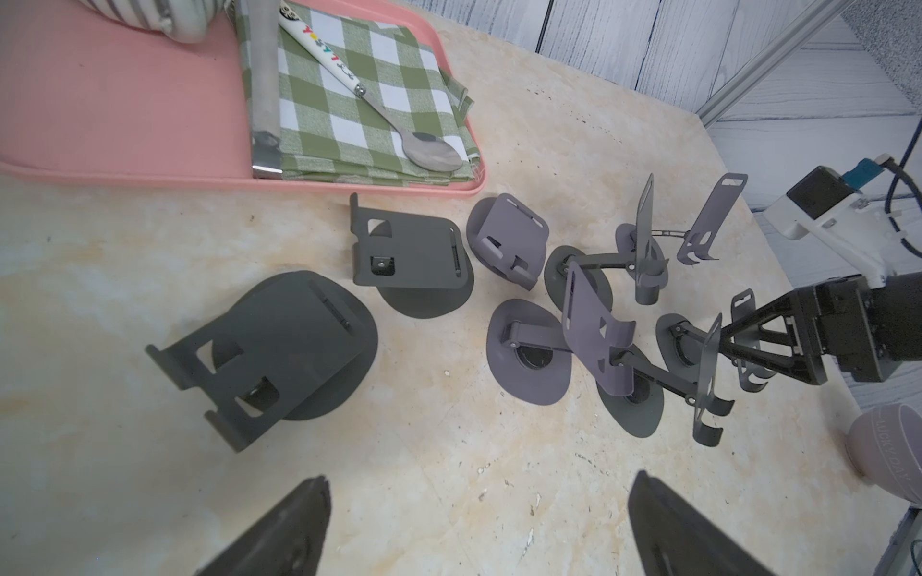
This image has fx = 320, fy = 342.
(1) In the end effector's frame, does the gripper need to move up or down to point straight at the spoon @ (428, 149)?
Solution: Up
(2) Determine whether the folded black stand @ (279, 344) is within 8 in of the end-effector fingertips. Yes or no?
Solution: Yes
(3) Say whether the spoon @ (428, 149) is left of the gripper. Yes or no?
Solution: Yes
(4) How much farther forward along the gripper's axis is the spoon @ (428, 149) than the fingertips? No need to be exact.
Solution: 24 cm
